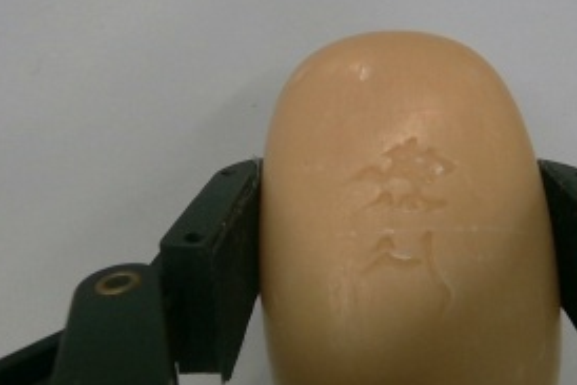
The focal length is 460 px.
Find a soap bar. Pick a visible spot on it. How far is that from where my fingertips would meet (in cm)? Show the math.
Where the fingertips would meet: pixel (390, 196), depth ≈ 11.4 cm
Soap bar: pixel (411, 295), depth ≈ 7.0 cm
Ahead = object depth − fingertip depth = 7.0 − 11.4 = -4.4 cm
Right of the fingertips ≈ 0.0 cm
Down from the fingertips ≈ 1.2 cm
Straight-line distance = √(ahead² + right² + down²) = √((-4.4)² + 0.0² + 1.2²) = 4.6 cm
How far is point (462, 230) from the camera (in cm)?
7.4
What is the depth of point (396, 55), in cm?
8.5
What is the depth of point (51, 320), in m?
0.133
